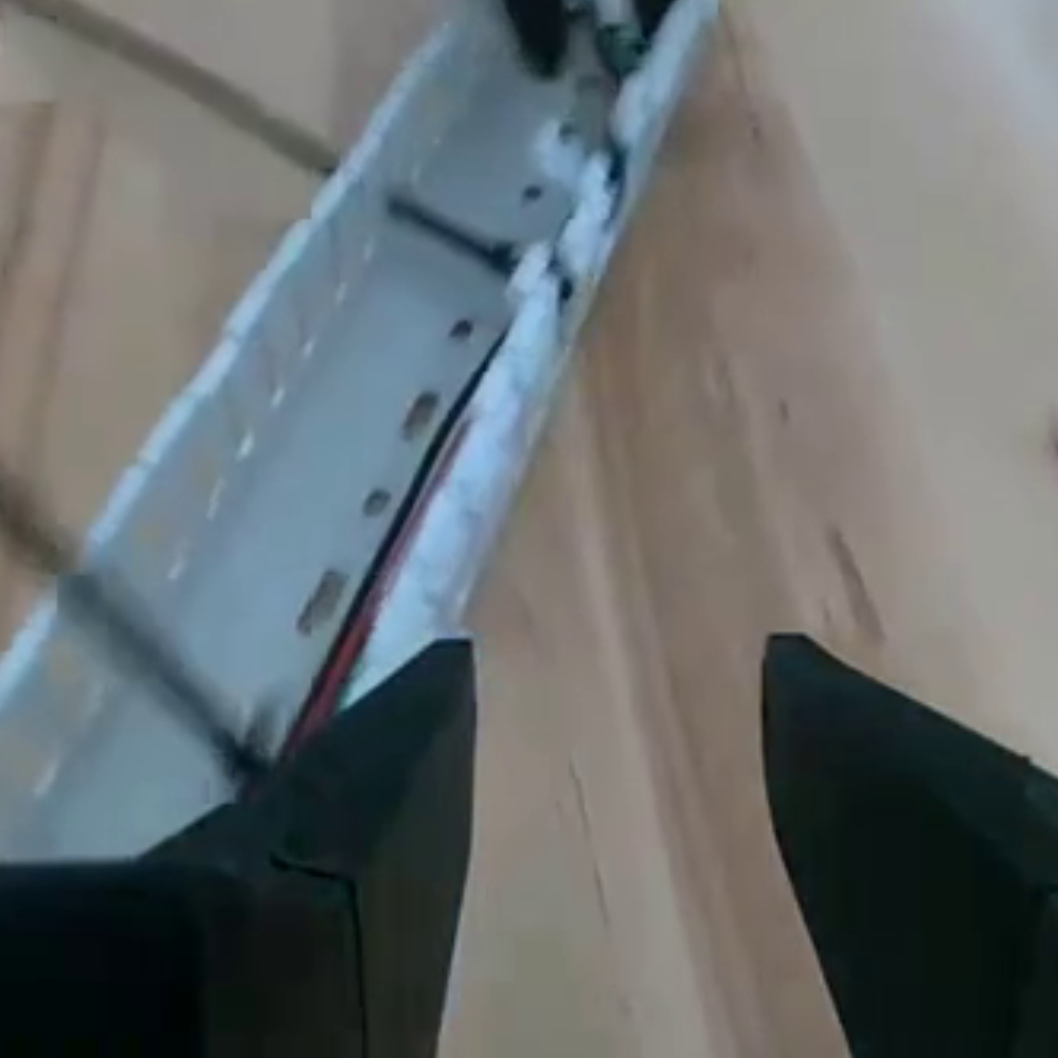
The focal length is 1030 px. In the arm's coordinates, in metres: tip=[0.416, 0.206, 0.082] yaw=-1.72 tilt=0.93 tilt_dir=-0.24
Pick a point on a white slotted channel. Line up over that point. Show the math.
White slotted channel: at (332, 519)
Spot straight below the gripper: (517, 856)
Gap right in the picture ~ -0.039 m
Gap up in the picture ~ 0.066 m
Picture right, in the arm's axes = (cos(yaw), sin(yaw)) = (cos(-1.72), sin(-1.72)) = (-0.149, -0.989)
Picture up, in the arm's axes = (-sin(yaw), cos(yaw)) = (0.989, -0.149)
Move = gap right * picture right + gap up * picture up = -0.039 * (-0.149, -0.989) + 0.066 * (0.989, -0.149) = (0.071, 0.029) m
New position = tip + move = (0.416, 0.206) + (0.071, 0.029) = (0.487, 0.235) m
Distance to move = sqrt(0.071**2 + 0.029**2) = 0.077 m
Lined up before the move (within 0.02 m)? 0.077 >= 0.02, so no
